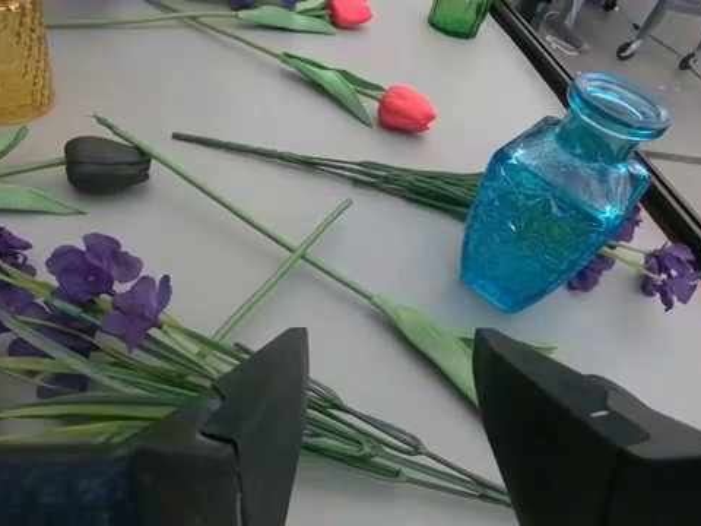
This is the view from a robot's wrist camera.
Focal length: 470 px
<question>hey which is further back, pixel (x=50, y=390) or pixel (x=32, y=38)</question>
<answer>pixel (x=32, y=38)</answer>
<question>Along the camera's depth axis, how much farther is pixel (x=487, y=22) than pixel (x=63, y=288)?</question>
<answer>43.8 centimetres</answer>
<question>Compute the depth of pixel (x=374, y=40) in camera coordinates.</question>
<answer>50.5 centimetres</answer>
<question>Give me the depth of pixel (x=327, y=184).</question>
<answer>32.3 centimetres</answer>
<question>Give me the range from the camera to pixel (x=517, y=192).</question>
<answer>22.4 centimetres</answer>
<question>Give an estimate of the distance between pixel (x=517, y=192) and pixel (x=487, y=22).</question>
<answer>49.8 centimetres</answer>
